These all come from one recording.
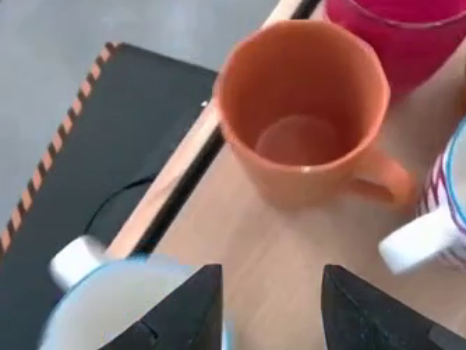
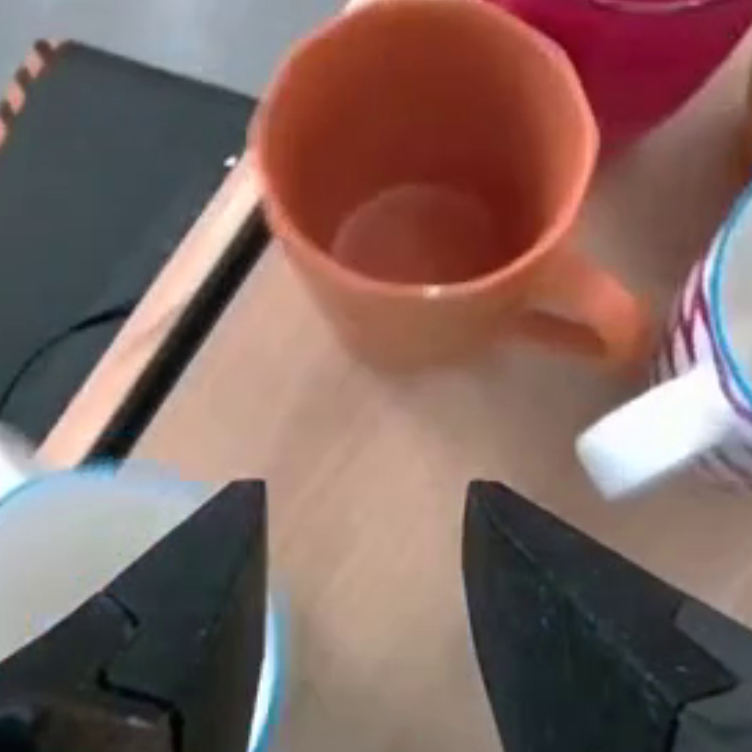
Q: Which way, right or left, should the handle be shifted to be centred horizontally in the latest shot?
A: Left
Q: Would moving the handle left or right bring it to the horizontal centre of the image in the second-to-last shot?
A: Left
